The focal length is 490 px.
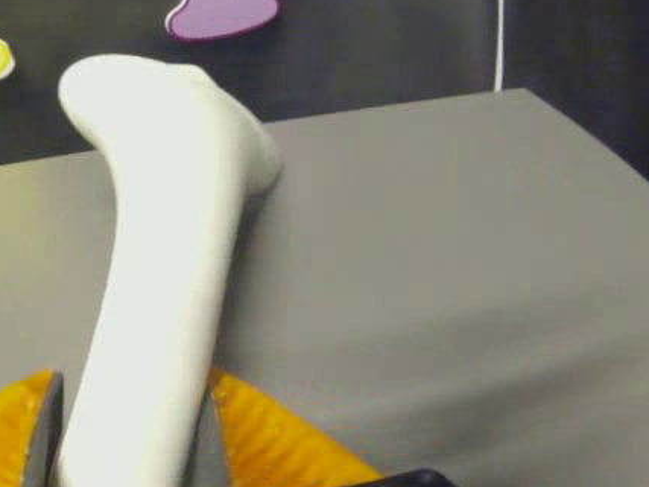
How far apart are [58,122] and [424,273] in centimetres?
50.2

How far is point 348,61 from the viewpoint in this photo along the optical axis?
578mm

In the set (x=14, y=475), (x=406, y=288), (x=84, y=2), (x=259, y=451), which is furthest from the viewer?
(x=84, y=2)

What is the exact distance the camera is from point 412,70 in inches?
22.75

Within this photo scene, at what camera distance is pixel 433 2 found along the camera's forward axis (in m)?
0.505

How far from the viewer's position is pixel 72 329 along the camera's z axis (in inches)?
6.83

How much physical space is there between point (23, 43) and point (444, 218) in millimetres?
490

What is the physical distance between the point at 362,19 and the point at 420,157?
0.363 metres

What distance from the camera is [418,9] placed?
0.513m

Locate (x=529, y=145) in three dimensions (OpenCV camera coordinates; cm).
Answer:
(12.9, -5.8, 27.0)

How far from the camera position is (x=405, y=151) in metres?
0.272

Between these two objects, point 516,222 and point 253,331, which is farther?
point 516,222

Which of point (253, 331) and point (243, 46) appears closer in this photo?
point (253, 331)

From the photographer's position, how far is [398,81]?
59.2cm

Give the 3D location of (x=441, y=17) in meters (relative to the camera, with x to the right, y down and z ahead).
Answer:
(0.165, -0.289, 0.520)

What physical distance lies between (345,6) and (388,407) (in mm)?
530

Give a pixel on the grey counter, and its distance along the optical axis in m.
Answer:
(512,280), 0.183 m

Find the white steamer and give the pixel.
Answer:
(155, 311)

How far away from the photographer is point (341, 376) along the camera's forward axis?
15.3cm
